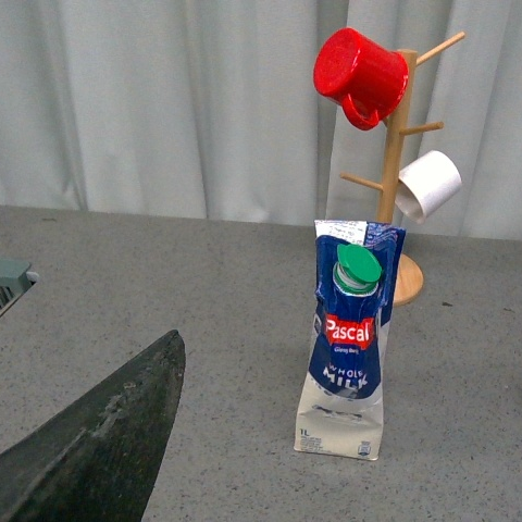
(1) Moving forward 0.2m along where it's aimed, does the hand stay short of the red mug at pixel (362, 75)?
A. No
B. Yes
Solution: B. Yes
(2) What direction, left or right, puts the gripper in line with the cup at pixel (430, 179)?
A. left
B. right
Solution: B. right
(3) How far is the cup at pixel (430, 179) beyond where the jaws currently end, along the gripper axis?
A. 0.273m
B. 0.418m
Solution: B. 0.418m
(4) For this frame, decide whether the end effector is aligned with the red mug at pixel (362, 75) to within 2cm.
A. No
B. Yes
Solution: A. No
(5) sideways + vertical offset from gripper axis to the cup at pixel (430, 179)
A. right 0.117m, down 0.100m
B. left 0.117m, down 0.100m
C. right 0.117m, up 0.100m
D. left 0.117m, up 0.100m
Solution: A. right 0.117m, down 0.100m
